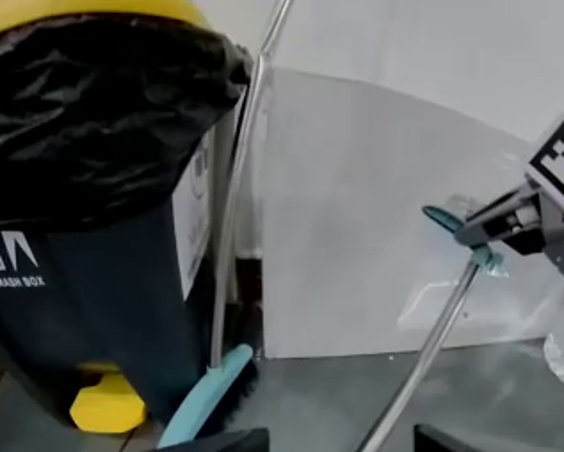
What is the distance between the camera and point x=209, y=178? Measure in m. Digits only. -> 0.393
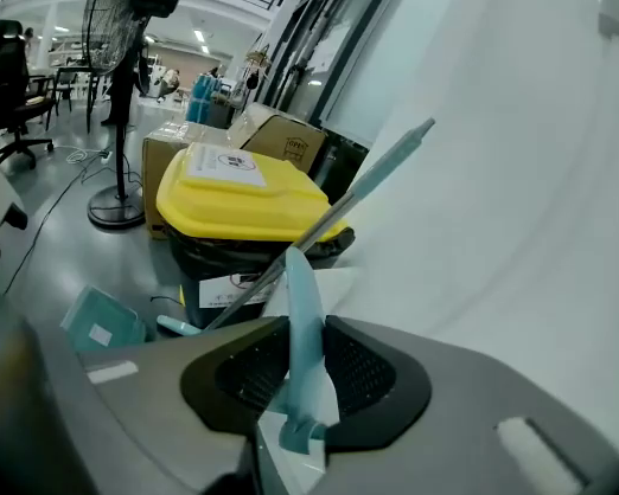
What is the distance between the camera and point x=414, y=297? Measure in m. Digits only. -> 0.295
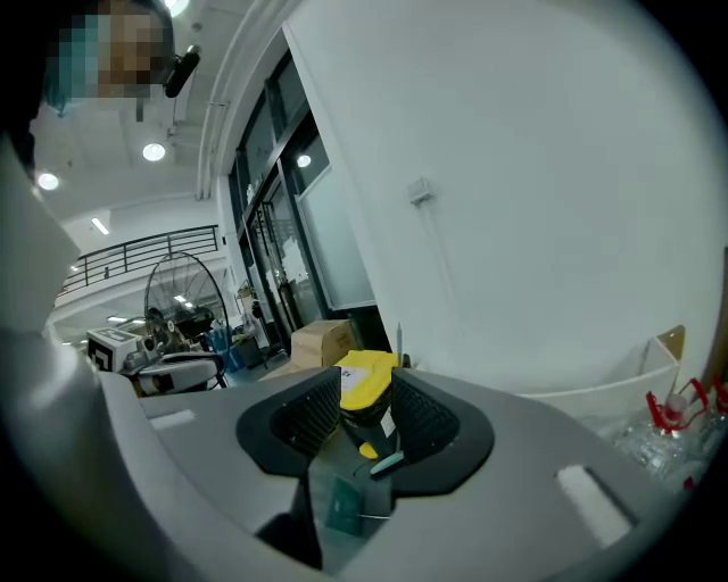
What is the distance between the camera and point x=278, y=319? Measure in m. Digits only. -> 2.764
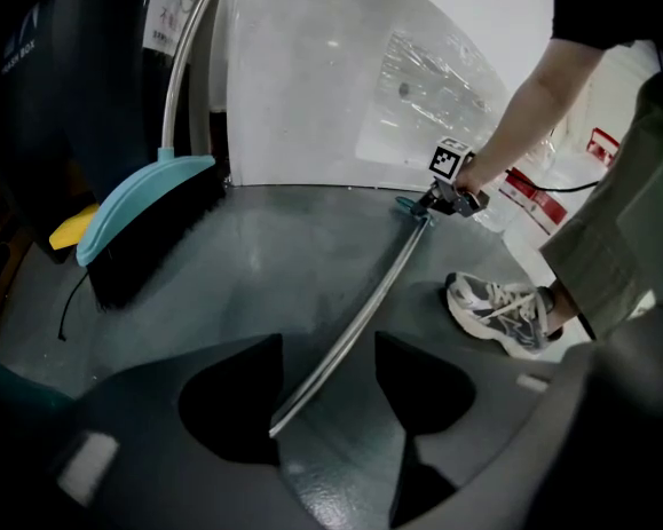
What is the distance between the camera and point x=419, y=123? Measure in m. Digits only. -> 0.346
